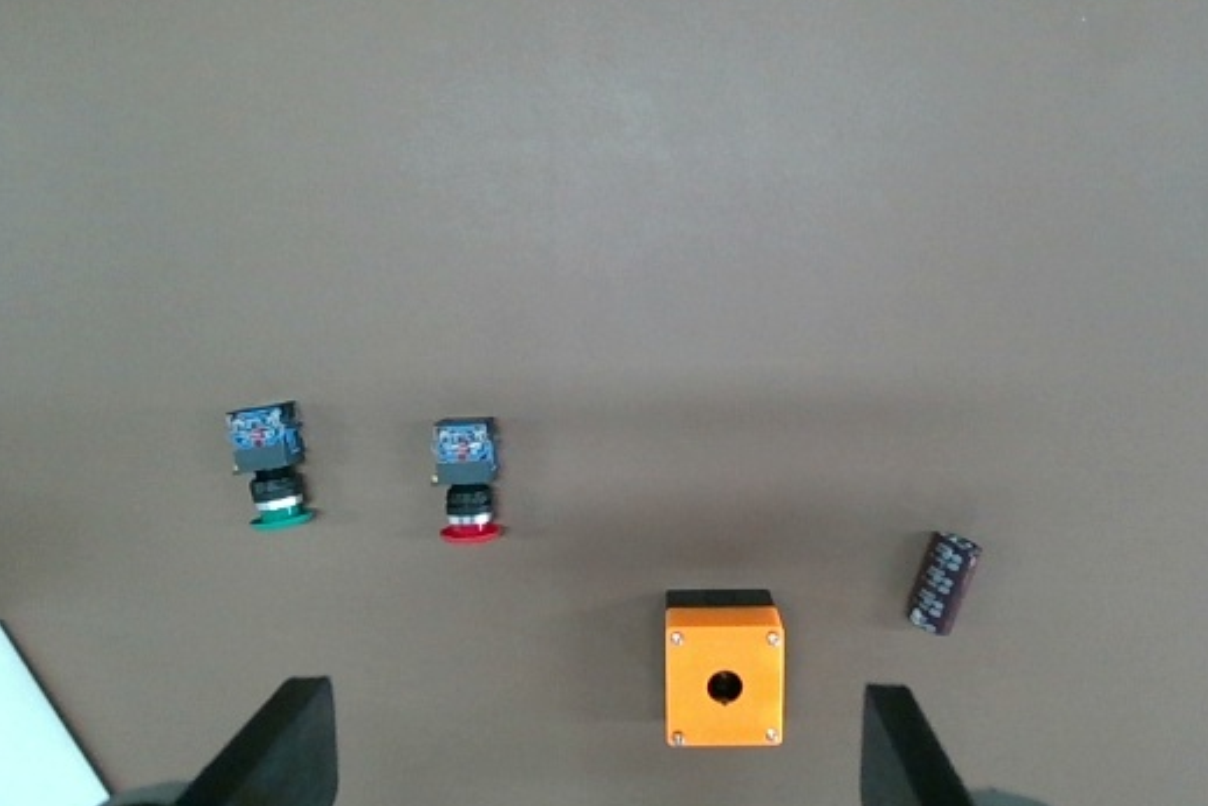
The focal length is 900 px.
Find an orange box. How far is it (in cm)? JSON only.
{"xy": [725, 632], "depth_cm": 55.1}
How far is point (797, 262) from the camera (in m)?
0.577
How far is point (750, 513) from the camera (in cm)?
60.0
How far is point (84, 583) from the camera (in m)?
0.604
